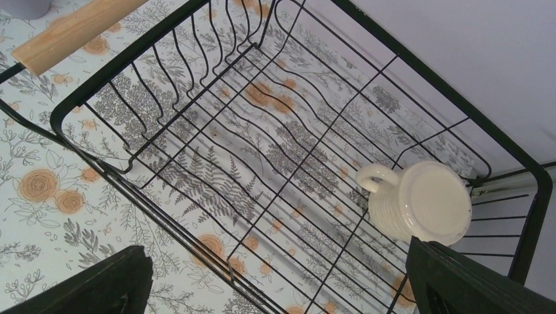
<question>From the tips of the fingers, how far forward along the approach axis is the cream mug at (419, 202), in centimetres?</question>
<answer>approximately 21 centimetres</answer>
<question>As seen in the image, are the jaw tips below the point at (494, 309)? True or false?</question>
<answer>false</answer>
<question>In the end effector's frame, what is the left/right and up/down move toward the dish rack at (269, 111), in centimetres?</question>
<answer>3 centimetres left; 5 centimetres down</answer>
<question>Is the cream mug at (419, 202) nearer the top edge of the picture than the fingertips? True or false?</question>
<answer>true</answer>
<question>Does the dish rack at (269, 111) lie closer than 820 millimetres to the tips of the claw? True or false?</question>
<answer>true</answer>
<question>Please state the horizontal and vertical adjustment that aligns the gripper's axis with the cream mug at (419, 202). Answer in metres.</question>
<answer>0.16 metres right; 0.11 metres down</answer>
